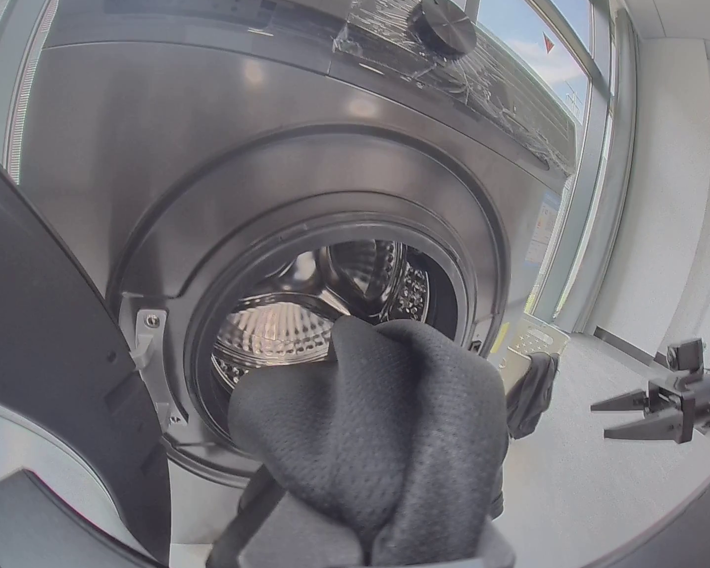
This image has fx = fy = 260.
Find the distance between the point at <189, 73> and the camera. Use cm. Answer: 10.9 cm
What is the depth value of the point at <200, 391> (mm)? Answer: 205 mm
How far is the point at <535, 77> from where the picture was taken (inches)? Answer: 8.2 in
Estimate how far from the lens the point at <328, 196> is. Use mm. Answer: 186 mm
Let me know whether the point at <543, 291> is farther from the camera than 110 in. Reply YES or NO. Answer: NO
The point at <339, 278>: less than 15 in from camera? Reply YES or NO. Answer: NO
